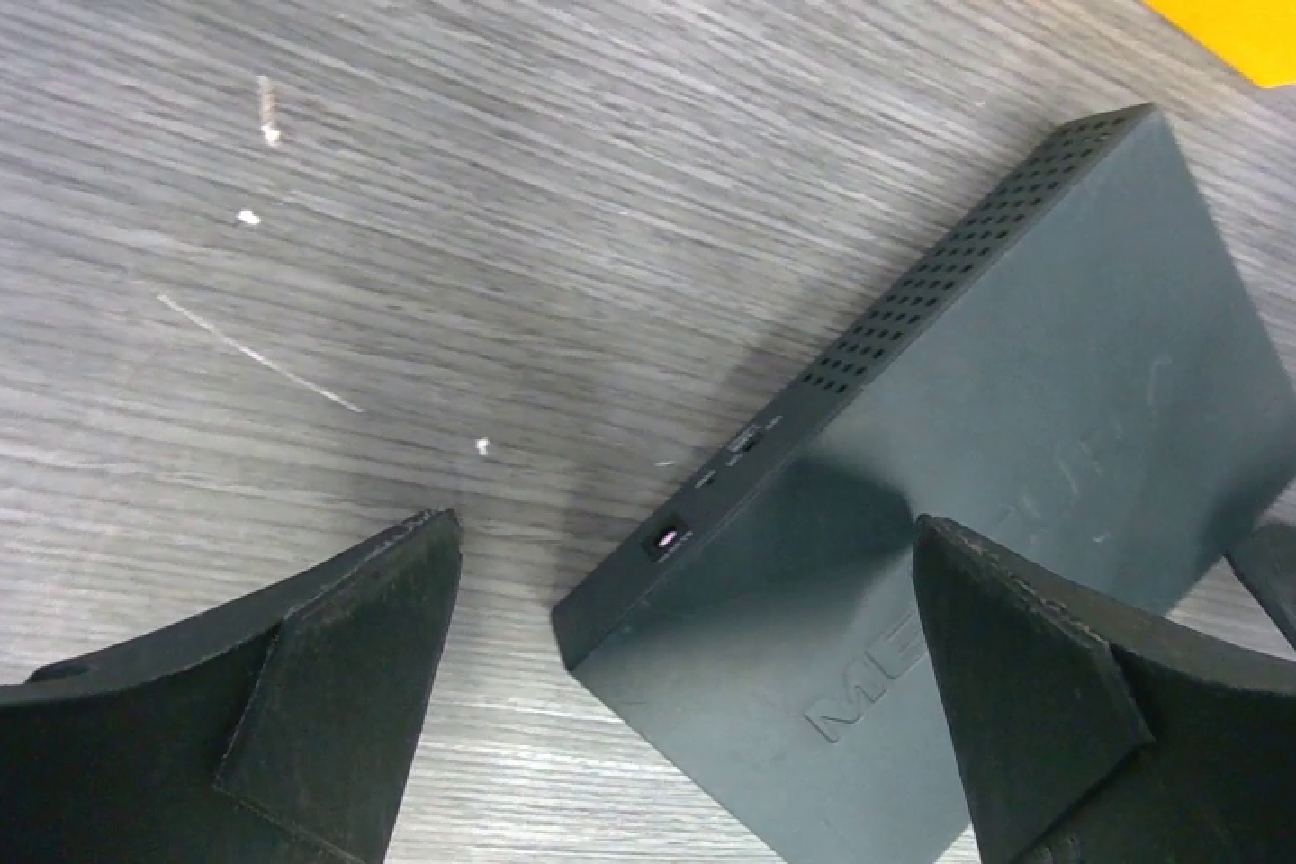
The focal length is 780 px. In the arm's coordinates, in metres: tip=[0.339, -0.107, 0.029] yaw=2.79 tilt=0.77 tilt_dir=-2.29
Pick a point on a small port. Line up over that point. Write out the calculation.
Small port: pixel (668, 539)
Spot straight below the gripper: (683, 530)
Error right in the picture ≈ -0.002 m
Error up in the picture ≈ -0.002 m
Picture right, in the arm's axes = (cos(yaw), sin(yaw)) = (cos(2.79), sin(2.79)) = (-0.939, 0.344)
Picture up, in the arm's axes = (-sin(yaw), cos(yaw)) = (-0.344, -0.939)
Move = error right · picture right + error up · picture up = -0.002 · (-0.939, 0.344) + (-0.002) · (-0.344, -0.939) = (0.003, 0.001) m
New position = tip + move = (0.339, -0.107) + (0.003, 0.001) = (0.342, -0.106) m
Length of the move = √(0.003² + 0.001²) = 0.003 m
Lined up to begin with (within 0.02 m)? 0.003 < 0.02, so yes
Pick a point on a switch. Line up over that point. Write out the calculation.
Switch: pixel (994, 432)
Spot straight below the gripper: (683, 530)
Error right in the picture ≈ 0.062 m
Error up in the picture ≈ 0.017 m
Picture right, in the arm's axes = (cos(yaw), sin(yaw)) = (cos(2.79), sin(2.79)) = (-0.939, 0.344)
Picture up, in the arm's axes = (-sin(yaw), cos(yaw)) = (-0.344, -0.939)
Move = error right · picture right + error up · picture up = 0.062 · (-0.939, 0.344) + 0.017 · (-0.344, -0.939) = (-0.064, 0.005) m
New position = tip + move = (0.339, -0.107) + (-0.064, 0.005) = (0.275, -0.102) m
Length of the move = √((-0.064)² + 0.005²) = 0.064 m
Lined up to begin with (within 0.02 m)? 0.064 ≥ 0.02, so no
